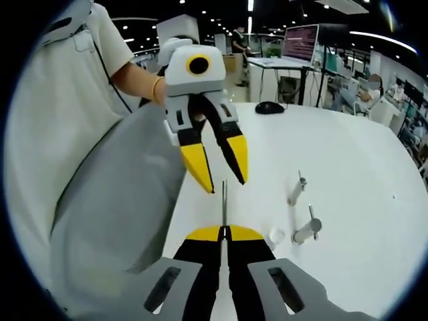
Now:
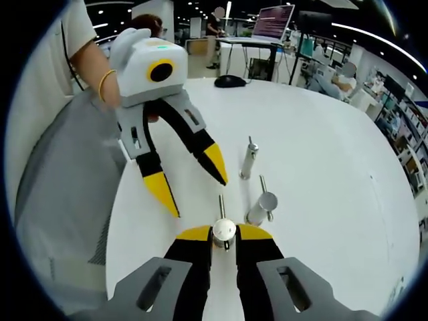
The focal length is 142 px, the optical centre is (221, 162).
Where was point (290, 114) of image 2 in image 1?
[325, 140]
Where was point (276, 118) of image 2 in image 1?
[314, 146]
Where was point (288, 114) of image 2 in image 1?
[323, 140]
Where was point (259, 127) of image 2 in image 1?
[300, 156]
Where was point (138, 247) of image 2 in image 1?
hidden
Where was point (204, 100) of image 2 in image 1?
[249, 128]
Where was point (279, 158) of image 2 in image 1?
[318, 185]
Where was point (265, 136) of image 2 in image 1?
[305, 164]
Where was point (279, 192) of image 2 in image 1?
[317, 215]
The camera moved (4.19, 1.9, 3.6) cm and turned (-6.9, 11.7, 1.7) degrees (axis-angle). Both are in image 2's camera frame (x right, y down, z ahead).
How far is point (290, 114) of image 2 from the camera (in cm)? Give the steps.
In image 1: (325, 140)
Lens distortion: too large to triangulate
Estimated depth ≈ 34.7 cm
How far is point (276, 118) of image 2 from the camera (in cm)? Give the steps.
In image 1: (314, 146)
Lens distortion: too large to triangulate
Estimated depth ≈ 32.6 cm
